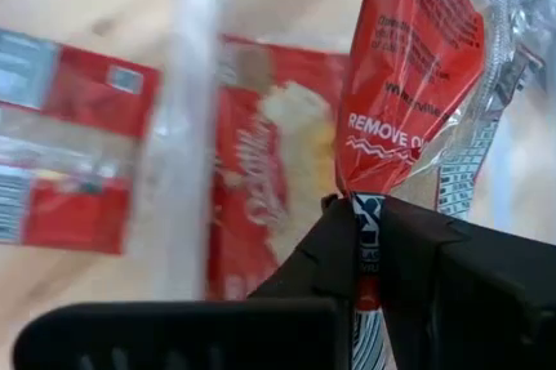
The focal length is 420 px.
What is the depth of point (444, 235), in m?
0.072
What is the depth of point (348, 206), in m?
0.095
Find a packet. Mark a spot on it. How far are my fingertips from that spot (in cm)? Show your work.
Where the fingertips would meet: pixel (361, 217), depth: about 11.0 cm
Packet: pixel (30, 107), depth: about 22.2 cm
Forward = object depth - fingertip depth = 22.2 - 11.0 = 11.2 cm
Right of the fingertips: about -16.7 cm
Down from the fingertips: about -3.9 cm
Straight-line distance = sqrt(forward^2 + right^2 + down^2) = sqrt(11.2^2 + (-16.7)^2 + (-3.9)^2) = 20.5 cm
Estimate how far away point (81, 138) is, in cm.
23.1
